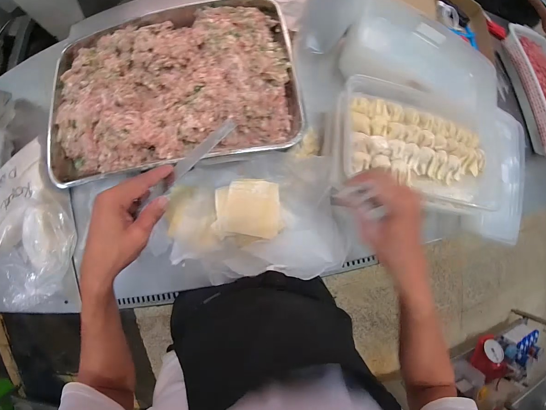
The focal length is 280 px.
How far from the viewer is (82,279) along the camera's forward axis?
0.778 ft

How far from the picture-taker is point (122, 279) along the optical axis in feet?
1.614

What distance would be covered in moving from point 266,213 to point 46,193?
415mm

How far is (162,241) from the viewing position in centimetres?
47.2

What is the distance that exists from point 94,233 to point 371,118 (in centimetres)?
39.5

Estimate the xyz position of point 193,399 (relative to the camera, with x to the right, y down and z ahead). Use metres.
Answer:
(-0.064, 0.159, 0.185)

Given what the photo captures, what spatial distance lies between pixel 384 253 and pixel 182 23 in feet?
1.758

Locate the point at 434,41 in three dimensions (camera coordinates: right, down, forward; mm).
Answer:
(351, -358, 462)

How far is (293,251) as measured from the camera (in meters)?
0.492

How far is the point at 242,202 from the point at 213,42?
30.5 centimetres

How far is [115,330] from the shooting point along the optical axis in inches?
10.36

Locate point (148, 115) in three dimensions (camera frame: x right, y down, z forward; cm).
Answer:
(-21.4, -16.0, 44.1)

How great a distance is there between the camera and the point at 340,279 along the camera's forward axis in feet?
4.627

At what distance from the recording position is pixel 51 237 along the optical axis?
0.402 meters

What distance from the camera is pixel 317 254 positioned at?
0.474m

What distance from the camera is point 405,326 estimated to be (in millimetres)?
312

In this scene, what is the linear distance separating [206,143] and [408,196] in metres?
0.227
